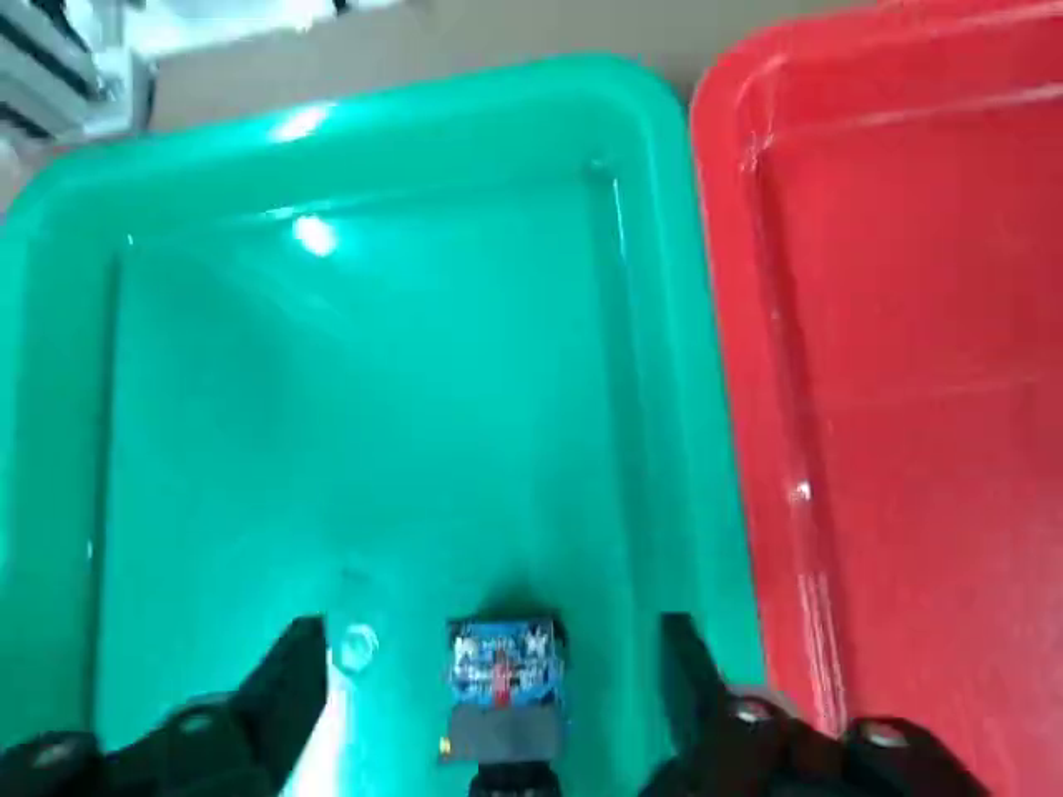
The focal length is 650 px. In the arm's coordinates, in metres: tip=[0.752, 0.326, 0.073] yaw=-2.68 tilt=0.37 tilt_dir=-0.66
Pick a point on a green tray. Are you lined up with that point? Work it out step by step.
Green tray: at (367, 382)
Spot straight below the gripper: (539, 602)
Gap right in the image ≈ -0.065 m
Gap up in the image ≈ 0.079 m
Image right, in the arm's axes = (cos(yaw), sin(yaw)) = (cos(-2.68), sin(-2.68)) = (-0.895, -0.445)
Image up, in the arm's axes = (-sin(yaw), cos(yaw)) = (0.445, -0.895)
Move = gap right × image right + gap up × image up = -0.065 × (-0.895, -0.445) + 0.079 × (0.445, -0.895) = (0.093, -0.042) m
New position = tip + move = (0.752, 0.326) + (0.093, -0.042) = (0.845, 0.284) m
Distance to move = √(0.093² + (-0.042)²) = 0.102 m
Lined up (within 0.02 m)? 0.102 ≥ 0.02, so no
